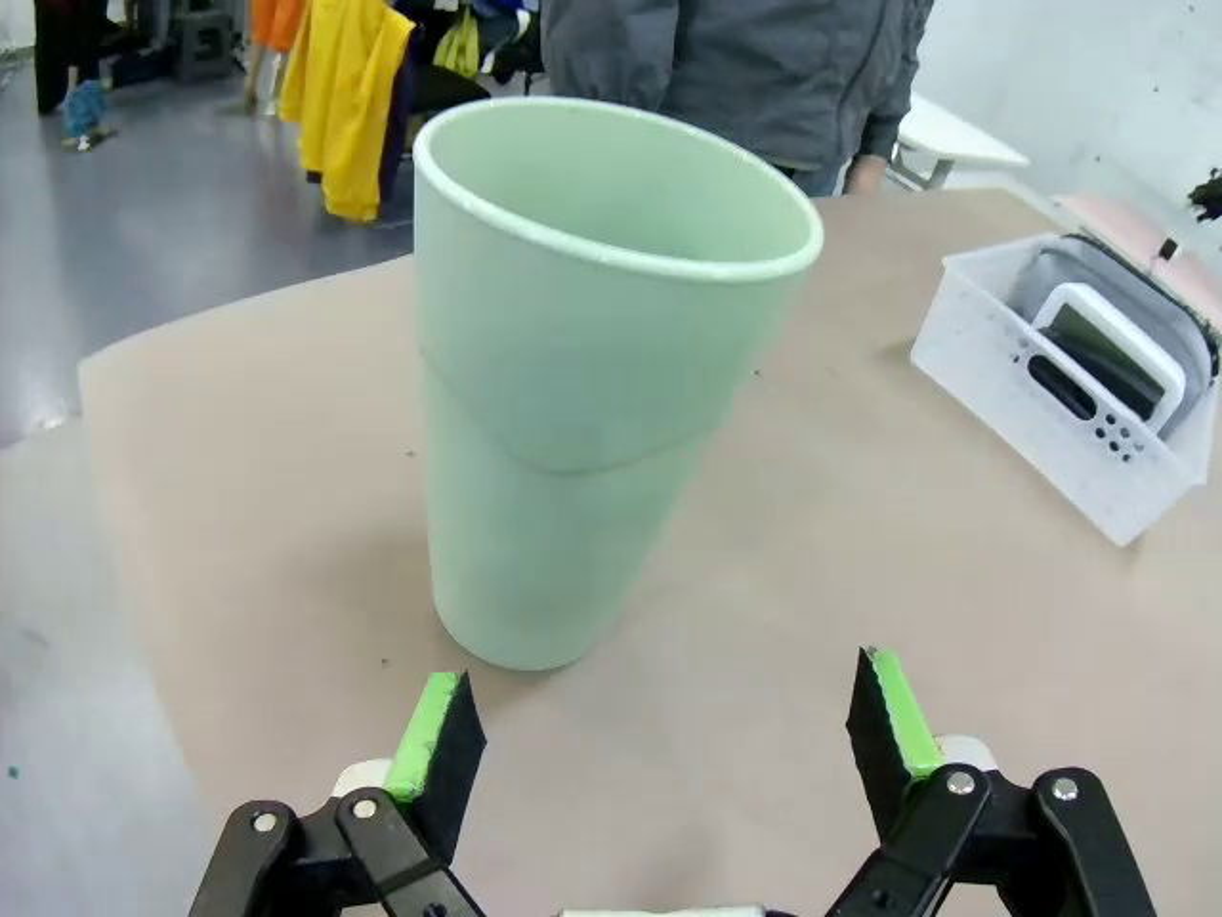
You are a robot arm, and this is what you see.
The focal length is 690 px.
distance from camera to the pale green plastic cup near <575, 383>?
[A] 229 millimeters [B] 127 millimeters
B
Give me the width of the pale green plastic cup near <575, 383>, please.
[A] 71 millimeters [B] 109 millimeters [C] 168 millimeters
A
